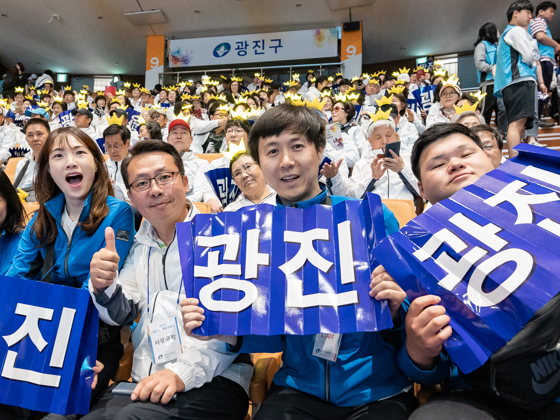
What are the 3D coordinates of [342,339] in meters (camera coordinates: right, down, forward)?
(0.17, 0.36, 1.25)

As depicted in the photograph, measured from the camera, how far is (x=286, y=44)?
13.2 meters

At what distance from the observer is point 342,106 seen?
20.0ft

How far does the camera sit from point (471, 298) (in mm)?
999

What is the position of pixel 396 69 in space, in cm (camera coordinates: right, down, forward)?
(354, -429, 1508)

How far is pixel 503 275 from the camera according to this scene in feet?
3.27

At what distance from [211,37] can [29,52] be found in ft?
20.3

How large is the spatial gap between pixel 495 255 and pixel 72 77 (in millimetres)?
17910

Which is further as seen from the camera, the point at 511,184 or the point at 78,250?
the point at 78,250

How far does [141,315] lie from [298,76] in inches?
492

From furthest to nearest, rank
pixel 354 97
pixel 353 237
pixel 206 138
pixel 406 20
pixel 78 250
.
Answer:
pixel 406 20, pixel 354 97, pixel 206 138, pixel 78 250, pixel 353 237

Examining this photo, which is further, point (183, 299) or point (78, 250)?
point (78, 250)

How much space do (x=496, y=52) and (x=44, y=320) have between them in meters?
5.11

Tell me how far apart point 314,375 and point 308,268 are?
0.33 meters

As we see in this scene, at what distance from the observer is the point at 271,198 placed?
7.93 ft

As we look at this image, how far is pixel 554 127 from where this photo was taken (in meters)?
7.56

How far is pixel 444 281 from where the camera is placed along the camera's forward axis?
3.39ft

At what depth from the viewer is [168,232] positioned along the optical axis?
1590 mm

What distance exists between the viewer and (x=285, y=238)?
4.07 feet

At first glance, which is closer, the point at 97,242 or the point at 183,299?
the point at 183,299

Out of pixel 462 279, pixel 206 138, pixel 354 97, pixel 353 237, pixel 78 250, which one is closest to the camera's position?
pixel 462 279

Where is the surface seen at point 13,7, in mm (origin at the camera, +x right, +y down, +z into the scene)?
(-6862, -5139, 11521)

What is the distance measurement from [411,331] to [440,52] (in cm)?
1515
